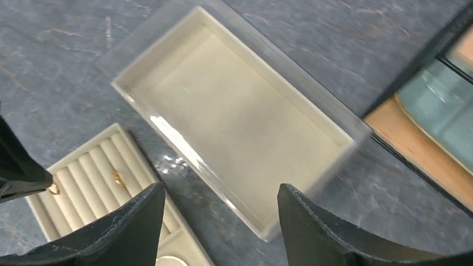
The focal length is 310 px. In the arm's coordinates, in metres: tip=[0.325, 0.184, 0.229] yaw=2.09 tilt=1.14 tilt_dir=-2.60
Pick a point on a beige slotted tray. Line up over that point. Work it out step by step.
Beige slotted tray: pixel (91, 193)
Going straight down, the gripper lands at: (229, 210)
Error right in the picture ~ -0.163 m
Error up in the picture ~ 0.024 m
Picture right, in the arm's axes = (cos(yaw), sin(yaw)) = (cos(2.09), sin(2.09)) = (-0.496, 0.868)
Picture up, in the arm's axes = (-sin(yaw), cos(yaw)) = (-0.868, -0.496)
Move = error right * picture right + error up * picture up = -0.163 * (-0.496, 0.868) + 0.024 * (-0.868, -0.496) = (0.060, -0.153) m
Goal = tip + move = (0.325, 0.184) + (0.060, -0.153) = (0.385, 0.031) m
Distance to move = sqrt(0.060**2 + (-0.153)**2) = 0.164 m
Lined up to begin with (within 0.02 m)? 0.164 >= 0.02, so no
